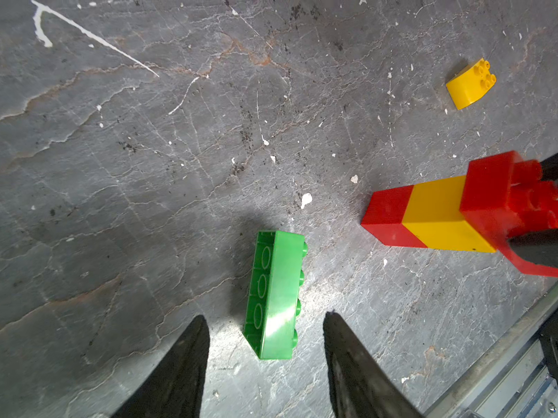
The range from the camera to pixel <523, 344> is 279 mm.
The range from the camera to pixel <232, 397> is 145 mm.
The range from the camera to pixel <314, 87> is 190 mm.
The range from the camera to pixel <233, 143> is 158 mm.
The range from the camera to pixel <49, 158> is 115 mm.
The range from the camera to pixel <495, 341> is 261 mm.
